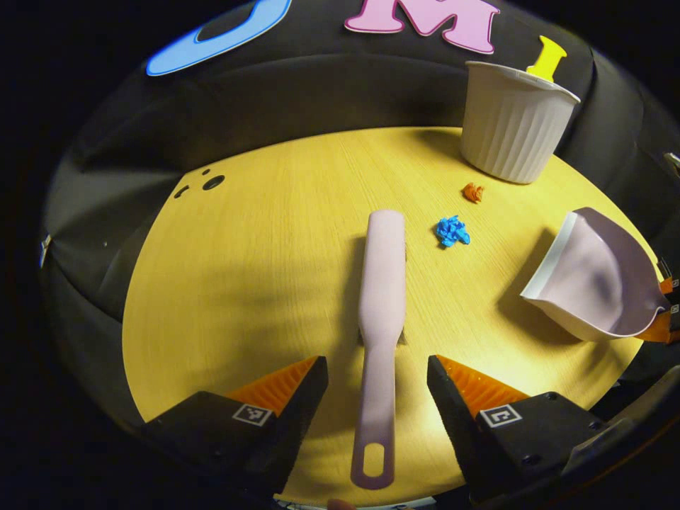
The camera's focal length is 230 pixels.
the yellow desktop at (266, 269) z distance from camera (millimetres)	246
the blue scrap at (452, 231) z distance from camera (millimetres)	236
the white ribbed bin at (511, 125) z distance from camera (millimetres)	216
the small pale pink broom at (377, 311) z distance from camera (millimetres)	147
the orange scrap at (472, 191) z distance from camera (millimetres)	272
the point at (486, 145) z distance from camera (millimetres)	284
